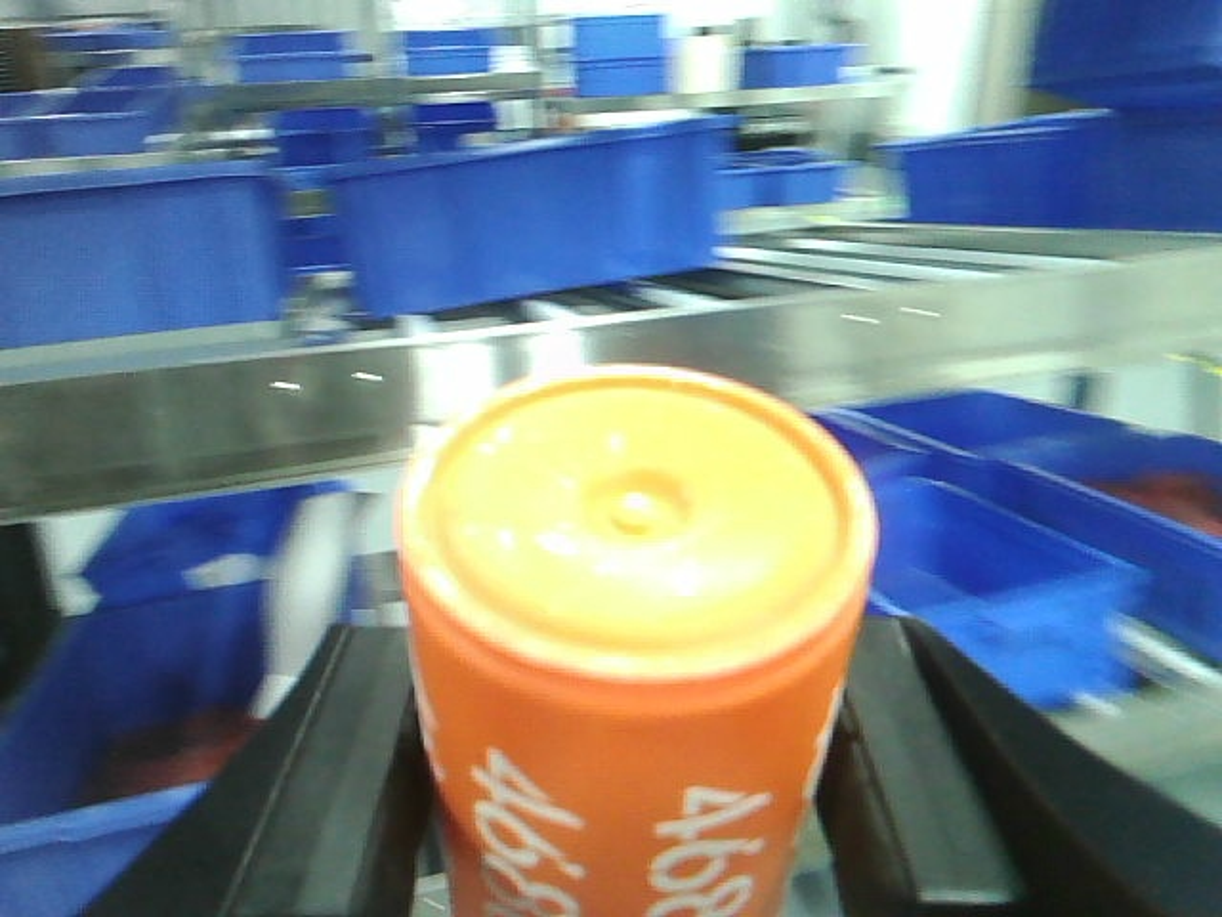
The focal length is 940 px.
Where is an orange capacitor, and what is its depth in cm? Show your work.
Location: (634, 575)
Edges: (411, 640), (854, 640)
Size in the image = 854 - 411 = 443 px
Real size ≈ 4.0 cm
Distance = focal length · real size / size in the image = 940 · 4.0 / 443 = 8.5 cm
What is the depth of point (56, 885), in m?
0.903
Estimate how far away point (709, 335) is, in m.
0.824
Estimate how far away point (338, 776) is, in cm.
8.7
